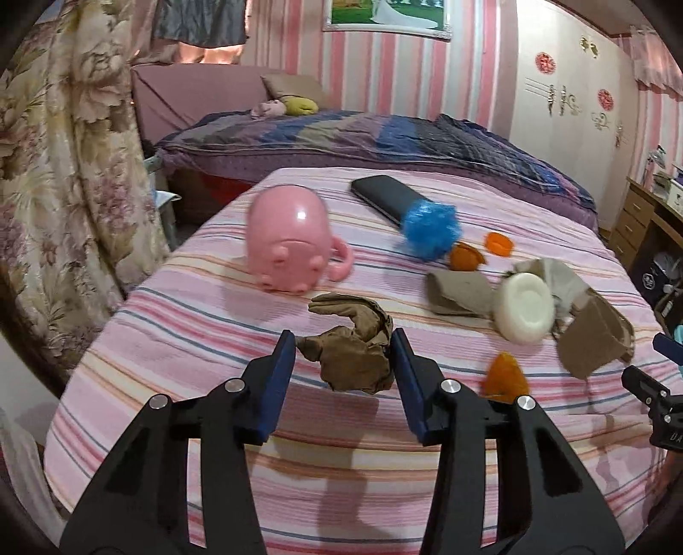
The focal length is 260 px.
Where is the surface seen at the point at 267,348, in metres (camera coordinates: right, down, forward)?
(-0.050, 0.052, 0.169)

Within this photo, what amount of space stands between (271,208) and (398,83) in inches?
108.91

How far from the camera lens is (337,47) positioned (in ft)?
6.642

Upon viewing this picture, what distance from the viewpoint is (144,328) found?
0.166 meters

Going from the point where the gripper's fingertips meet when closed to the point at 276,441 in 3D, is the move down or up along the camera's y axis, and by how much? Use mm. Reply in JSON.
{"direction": "down", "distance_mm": 58}

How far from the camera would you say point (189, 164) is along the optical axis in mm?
1001

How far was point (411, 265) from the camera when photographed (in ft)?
0.839

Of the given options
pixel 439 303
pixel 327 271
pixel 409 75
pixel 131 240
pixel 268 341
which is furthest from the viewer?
pixel 409 75

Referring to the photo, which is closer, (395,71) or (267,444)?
(267,444)

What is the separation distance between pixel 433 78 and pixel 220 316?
2.871 meters

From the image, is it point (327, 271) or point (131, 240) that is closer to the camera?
point (327, 271)

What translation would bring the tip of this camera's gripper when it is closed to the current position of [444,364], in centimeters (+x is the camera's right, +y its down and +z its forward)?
(7.1, 2.9, 3.4)

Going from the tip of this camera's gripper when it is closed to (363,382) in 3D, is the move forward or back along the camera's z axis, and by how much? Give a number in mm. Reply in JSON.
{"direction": "back", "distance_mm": 25}

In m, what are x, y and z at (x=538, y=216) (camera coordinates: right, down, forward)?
(0.354, -0.099, 0.369)

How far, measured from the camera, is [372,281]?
0.236 meters

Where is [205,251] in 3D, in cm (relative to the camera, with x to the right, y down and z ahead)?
(-14.4, -2.2, 25.5)

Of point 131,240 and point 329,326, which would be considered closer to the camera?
point 329,326

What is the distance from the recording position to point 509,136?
167.3 centimetres

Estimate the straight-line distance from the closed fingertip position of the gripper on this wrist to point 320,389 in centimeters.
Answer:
4.2

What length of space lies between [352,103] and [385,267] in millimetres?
2775

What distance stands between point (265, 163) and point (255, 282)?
0.855m

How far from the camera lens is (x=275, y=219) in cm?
19.2

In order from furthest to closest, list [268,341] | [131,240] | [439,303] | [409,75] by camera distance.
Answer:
[409,75], [131,240], [439,303], [268,341]

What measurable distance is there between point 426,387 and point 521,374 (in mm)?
109

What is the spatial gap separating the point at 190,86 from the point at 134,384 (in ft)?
5.914

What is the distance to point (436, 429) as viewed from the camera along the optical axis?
0.060m

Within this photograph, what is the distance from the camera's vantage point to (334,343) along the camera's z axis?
0.107m
